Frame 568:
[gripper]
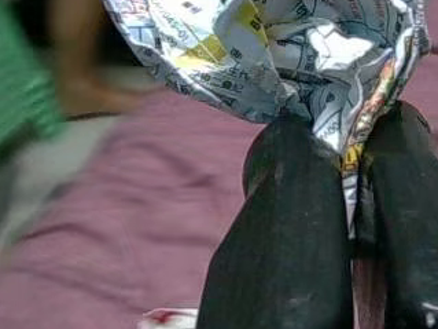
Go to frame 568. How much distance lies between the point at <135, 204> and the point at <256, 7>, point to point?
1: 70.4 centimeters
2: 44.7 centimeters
2

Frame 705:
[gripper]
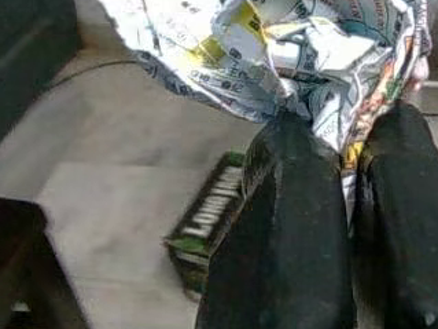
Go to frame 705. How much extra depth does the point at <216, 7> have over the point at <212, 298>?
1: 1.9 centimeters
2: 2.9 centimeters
2

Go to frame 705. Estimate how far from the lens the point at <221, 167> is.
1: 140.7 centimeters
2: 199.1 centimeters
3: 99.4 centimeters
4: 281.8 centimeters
3

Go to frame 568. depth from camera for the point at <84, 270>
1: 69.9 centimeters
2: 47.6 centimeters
2

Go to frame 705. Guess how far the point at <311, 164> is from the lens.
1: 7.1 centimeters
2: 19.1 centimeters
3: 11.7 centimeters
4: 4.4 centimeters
1

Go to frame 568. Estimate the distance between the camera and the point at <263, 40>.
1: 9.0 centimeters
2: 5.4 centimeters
1

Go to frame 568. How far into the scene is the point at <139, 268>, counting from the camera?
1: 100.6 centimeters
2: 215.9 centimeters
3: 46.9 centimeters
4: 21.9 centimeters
3

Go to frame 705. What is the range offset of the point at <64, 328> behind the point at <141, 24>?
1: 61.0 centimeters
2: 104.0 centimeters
1

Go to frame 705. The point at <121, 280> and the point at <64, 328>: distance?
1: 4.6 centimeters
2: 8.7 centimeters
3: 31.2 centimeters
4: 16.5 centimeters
3

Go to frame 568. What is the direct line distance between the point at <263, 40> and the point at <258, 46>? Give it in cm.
0.1 centimeters

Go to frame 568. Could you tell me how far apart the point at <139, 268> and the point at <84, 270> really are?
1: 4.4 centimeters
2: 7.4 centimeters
1

